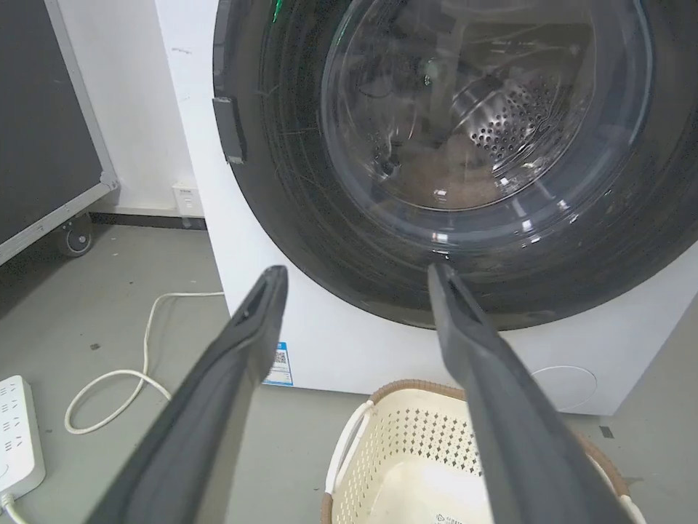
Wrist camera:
(1) Could you work out the distance between the spot at pixel x=37, y=282 and the spot at pixel x=447, y=145?
a) 26.8 in
b) 44.6 in
c) 74.1 in
d) 16.1 in
Solution: b) 44.6 in
(2) If I'm looking through this camera, how far away is the door near x=278, y=190?
a) 29.4 in
b) 14.9 in
Solution: b) 14.9 in
(3) What distance is the spot at pixel x=358, y=332 from the camera at?
a) 39.2 in
b) 75.1 in
c) 10.7 in
d) 20.5 in
Solution: d) 20.5 in
